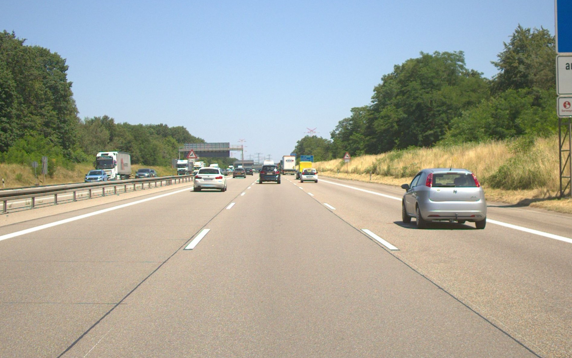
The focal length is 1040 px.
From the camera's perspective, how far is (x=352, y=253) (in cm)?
1803

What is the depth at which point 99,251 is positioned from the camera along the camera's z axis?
18.1 m

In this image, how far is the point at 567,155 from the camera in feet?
146

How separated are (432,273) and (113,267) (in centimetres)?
467

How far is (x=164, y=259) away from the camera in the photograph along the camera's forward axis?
16853mm

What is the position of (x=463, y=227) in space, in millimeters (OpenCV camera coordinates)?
(4369, 1192, 25488)

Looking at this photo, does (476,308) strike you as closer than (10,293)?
Yes

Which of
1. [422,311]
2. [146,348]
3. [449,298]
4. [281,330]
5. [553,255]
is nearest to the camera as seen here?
[146,348]

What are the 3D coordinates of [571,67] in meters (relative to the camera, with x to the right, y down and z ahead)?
(10.64, -4.13, 38.66)

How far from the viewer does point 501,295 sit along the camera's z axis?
40.5ft

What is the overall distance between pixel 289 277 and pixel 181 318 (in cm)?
400

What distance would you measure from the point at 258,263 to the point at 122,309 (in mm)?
5576

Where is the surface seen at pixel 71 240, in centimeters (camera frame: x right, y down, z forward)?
(-423, 121, 2043)

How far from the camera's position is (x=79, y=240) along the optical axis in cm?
2049

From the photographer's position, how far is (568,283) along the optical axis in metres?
13.7

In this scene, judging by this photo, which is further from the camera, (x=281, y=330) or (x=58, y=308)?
(x=58, y=308)

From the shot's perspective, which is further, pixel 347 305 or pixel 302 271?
pixel 302 271

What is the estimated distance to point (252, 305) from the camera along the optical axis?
11341 millimetres

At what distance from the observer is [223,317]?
10.4 metres

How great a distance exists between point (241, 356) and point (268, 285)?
4.96m

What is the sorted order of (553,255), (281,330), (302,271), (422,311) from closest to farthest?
(281,330) < (422,311) < (302,271) < (553,255)

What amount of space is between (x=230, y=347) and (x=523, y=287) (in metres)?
5.71

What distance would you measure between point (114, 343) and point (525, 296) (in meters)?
5.43
